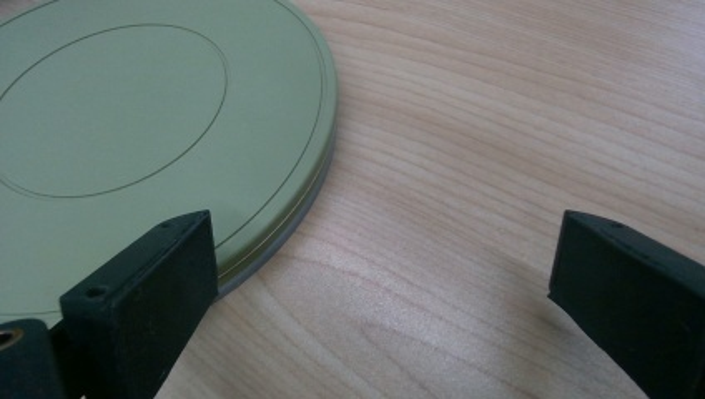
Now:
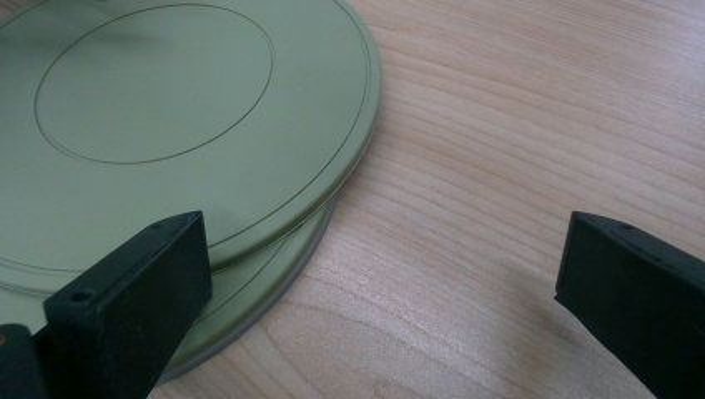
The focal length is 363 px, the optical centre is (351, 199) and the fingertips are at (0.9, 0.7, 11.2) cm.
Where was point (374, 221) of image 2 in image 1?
[364, 183]
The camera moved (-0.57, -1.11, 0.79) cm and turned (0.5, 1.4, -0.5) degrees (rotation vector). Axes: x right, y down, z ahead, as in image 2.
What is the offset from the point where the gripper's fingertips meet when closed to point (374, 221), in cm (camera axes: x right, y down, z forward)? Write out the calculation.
Match in image 1: (364, 183)
Lens distortion: small
With the camera's turn undone = (364, 183) rotated by (-0.5, -1.4, 0.5) degrees = (355, 186)
Parallax in y = 186 − 221 = -35 px
Pixels from centre = 186 − 199 = -13 px
Depth = (focal length × move down − pixels from centre × move ahead) ÷ parallax = (363 × (-1.11) − (-13) × 0.79) ÷ (-35) = (-402.93 − (-10.27)) ÷ (-35) = -392.66 ÷ (-35) = 11.2 cm
Right of the camera = (x − centre x) × depth ÷ focal length = (374 − 351) × 11.2 ÷ 363 = 0.7 cm
Down from the camera = (y − centre y) × depth ÷ focal length = (221 − 199) × 11.2 ÷ 363 = 0.7 cm
Offset = (right, down, depth) − fingertips = (0.7, 0.7, 11.2) − (0.9, 0.7, 11.2) = (-0.2, 0.0, 0.0) cm
Is that point where the fingertips would close? yes
